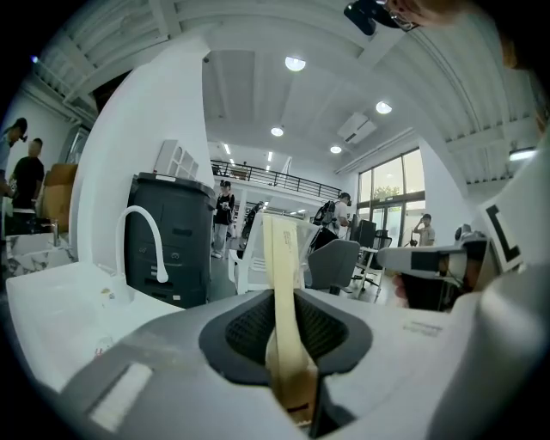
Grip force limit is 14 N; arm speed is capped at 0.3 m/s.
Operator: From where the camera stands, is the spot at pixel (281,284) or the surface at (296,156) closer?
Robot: spot at pixel (281,284)
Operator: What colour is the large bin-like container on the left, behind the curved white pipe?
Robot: It is dark grey, almost black.
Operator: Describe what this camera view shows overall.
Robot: A wide fisheye view shows a gripper in the foreground, with a pale yellowish strip standing upright at its jaws. Behind it is a bright, high-ceilinged indoor space with chairs, containers and several people standing around.
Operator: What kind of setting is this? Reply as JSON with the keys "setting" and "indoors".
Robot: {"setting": "large open workspace with a high ceiling", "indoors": true}
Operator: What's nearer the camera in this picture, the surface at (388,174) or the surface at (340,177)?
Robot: surface at (388,174)
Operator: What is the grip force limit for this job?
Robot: The grip force limit is 14 N.
